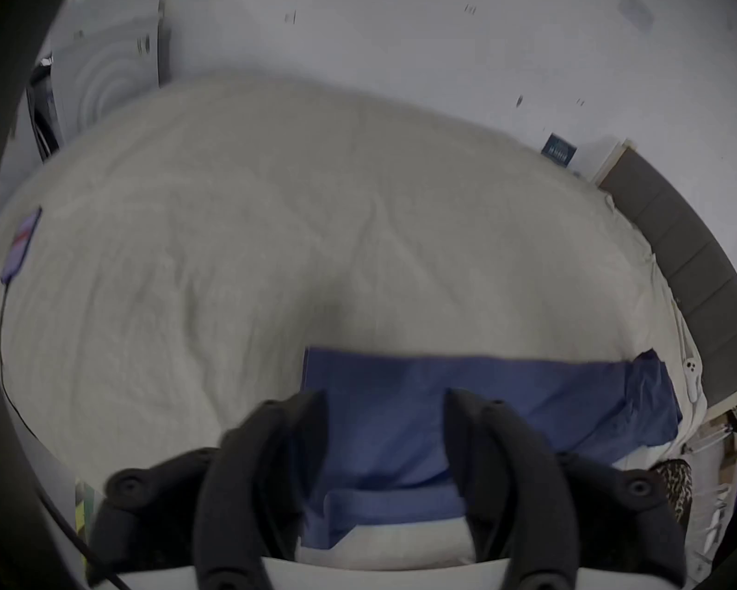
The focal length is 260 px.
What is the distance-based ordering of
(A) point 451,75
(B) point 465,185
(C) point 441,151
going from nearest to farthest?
(B) point 465,185, (C) point 441,151, (A) point 451,75

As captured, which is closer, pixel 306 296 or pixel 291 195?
pixel 306 296

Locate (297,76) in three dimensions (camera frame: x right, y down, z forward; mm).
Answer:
(-305, -860, 777)

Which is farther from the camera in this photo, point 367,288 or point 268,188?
point 268,188

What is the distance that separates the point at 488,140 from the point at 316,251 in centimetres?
77.7

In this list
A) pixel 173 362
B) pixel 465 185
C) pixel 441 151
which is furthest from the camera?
pixel 441 151

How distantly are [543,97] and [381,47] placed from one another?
2.276 ft

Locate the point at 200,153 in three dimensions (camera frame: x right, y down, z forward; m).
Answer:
(-0.298, -0.237, 0.350)

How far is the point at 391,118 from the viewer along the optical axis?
0.61 meters

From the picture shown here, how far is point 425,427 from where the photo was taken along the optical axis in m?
0.22

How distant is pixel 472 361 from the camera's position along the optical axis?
265mm

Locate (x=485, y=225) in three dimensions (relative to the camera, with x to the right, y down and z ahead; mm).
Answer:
(198, -117, 406)

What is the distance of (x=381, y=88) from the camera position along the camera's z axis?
0.81 meters

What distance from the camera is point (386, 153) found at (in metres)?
0.46

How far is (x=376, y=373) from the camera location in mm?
234

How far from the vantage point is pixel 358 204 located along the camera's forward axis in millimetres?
355

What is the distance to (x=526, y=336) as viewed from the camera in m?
0.30

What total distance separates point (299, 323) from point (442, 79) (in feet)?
3.42

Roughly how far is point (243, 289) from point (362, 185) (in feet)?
0.79

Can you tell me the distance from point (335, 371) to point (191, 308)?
0.15 metres

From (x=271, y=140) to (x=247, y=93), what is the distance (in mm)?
366

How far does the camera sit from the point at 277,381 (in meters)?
0.21

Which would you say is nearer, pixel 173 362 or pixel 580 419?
pixel 173 362
